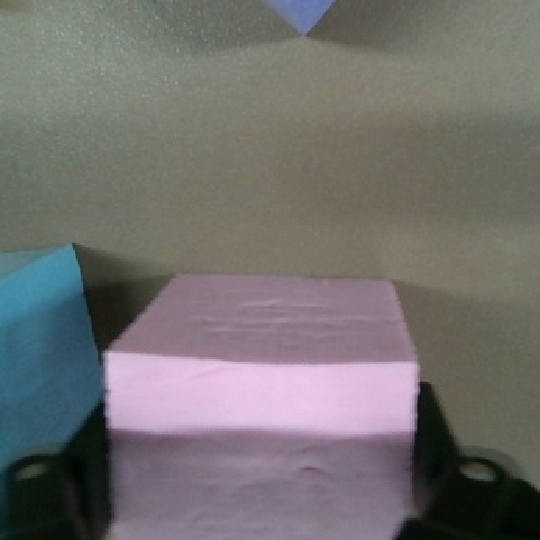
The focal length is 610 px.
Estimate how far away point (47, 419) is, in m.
0.151
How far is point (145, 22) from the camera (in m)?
0.169
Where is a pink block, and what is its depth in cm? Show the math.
Location: (261, 392)
Edge pixels: (108, 421), (414, 421)
Size in the image = 414 − 108 = 306 px
True size ≈ 6.3 cm
Distance = focal length × true size ÷ size in the image = 610 × 6.3 ÷ 306 = 12.6 cm
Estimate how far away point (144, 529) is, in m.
0.126
